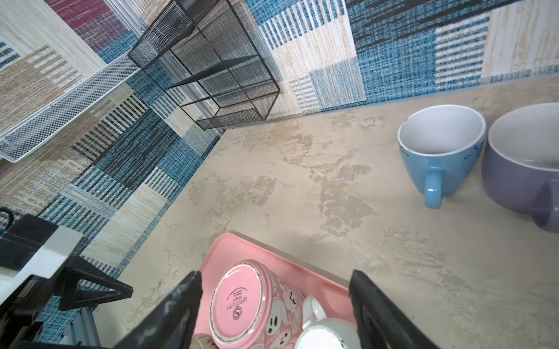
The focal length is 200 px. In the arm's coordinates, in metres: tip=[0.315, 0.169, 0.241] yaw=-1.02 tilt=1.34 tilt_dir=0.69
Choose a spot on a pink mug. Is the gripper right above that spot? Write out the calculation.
Pink mug: at (257, 304)
Where the gripper would land: (346, 335)
Offset right in the image ≈ -0.081 m
Offset up in the image ≈ 0.030 m
Image right, in the arm's axes = (cos(yaw), sin(yaw)) = (cos(-1.02), sin(-1.02)) = (0.523, -0.852)
Image up, in the arm's axes = (-sin(yaw), cos(yaw)) = (0.852, 0.523)
Move = offset right × image right + offset up × image up = -0.081 × (0.523, -0.852) + 0.030 × (0.852, 0.523) = (-0.017, 0.085) m
New position = tip + move = (0.315, 0.169) + (-0.017, 0.085) = (0.298, 0.254) m
Distance to move = √((-0.017)² + 0.085²) = 0.087 m
Lined up (within 0.02 m)? 0.087 ≥ 0.02, so no
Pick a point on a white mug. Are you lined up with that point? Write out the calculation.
White mug: at (327, 332)
Where the gripper would land: (346, 335)
Offset right in the image ≈ -0.015 m
Offset up in the image ≈ 0.004 m
Image right, in the arm's axes = (cos(yaw), sin(yaw)) = (cos(-1.02), sin(-1.02)) = (0.523, -0.852)
Image up, in the arm's axes = (-sin(yaw), cos(yaw)) = (0.852, 0.523)
Move = offset right × image right + offset up × image up = -0.015 × (0.523, -0.852) + 0.004 × (0.852, 0.523) = (-0.004, 0.015) m
New position = tip + move = (0.315, 0.169) + (-0.004, 0.015) = (0.311, 0.184) m
Distance to move = √((-0.004)² + 0.015²) = 0.016 m
Lined up (within 0.02 m)? 0.016 < 0.02, so yes
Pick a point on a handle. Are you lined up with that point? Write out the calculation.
Handle: at (433, 176)
Where the gripper would land: (346, 335)
Offset right in the image ≈ 0.132 m
Offset up in the image ≈ 0.125 m
Image right, in the arm's axes = (cos(yaw), sin(yaw)) = (cos(-1.02), sin(-1.02)) = (0.523, -0.852)
Image up, in the arm's axes = (-sin(yaw), cos(yaw)) = (0.852, 0.523)
Move = offset right × image right + offset up × image up = 0.132 × (0.523, -0.852) + 0.125 × (0.852, 0.523) = (0.176, -0.047) m
New position = tip + move = (0.315, 0.169) + (0.176, -0.047) = (0.491, 0.122) m
Distance to move = √(0.176² + (-0.047)²) = 0.182 m
Lined up (within 0.02 m)? 0.182 ≥ 0.02, so no
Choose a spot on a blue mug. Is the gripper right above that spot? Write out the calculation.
Blue mug: at (441, 136)
Where the gripper would land: (346, 335)
Offset right in the image ≈ 0.178 m
Offset up in the image ≈ 0.194 m
Image right, in the arm's axes = (cos(yaw), sin(yaw)) = (cos(-1.02), sin(-1.02)) = (0.523, -0.852)
Image up, in the arm's axes = (-sin(yaw), cos(yaw)) = (0.852, 0.523)
Move = offset right × image right + offset up × image up = 0.178 × (0.523, -0.852) + 0.194 × (0.852, 0.523) = (0.258, -0.050) m
New position = tip + move = (0.315, 0.169) + (0.258, -0.050) = (0.573, 0.119) m
Distance to move = √(0.258² + (-0.050)²) = 0.263 m
Lined up (within 0.02 m)? 0.263 ≥ 0.02, so no
